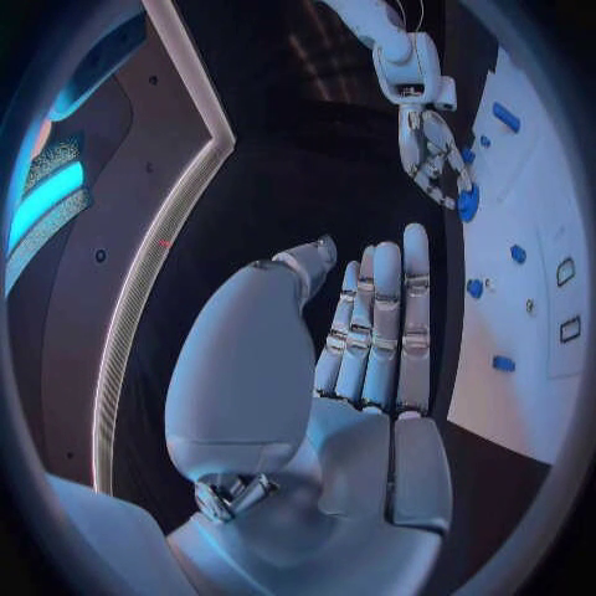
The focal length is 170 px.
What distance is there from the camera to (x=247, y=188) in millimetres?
1006

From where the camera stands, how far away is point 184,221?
3.353 ft

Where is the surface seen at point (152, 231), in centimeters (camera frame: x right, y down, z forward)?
(-98.3, -36.0, 84.4)

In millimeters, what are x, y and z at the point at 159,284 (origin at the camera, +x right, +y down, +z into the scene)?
(-908, -75, 879)

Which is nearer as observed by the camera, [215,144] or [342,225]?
[342,225]

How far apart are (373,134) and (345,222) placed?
80.6 centimetres

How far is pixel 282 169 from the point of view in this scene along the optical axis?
1.006 meters

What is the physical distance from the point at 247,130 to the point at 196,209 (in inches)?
33.10

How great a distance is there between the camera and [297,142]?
42.94 inches

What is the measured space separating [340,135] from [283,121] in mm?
558

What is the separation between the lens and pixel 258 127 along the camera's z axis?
1.263 meters

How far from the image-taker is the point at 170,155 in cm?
85.6

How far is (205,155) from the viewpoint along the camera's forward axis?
1.081m

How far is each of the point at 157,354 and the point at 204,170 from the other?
113.2 centimetres

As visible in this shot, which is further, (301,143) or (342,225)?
(301,143)

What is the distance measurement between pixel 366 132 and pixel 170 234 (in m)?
1.566

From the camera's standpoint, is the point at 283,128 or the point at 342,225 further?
the point at 283,128

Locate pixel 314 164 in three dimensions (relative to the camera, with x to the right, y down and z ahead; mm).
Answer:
(92, -697, 971)

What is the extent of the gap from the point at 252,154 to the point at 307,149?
44.4 cm

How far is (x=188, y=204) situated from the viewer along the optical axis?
1.029m

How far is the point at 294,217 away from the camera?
856mm
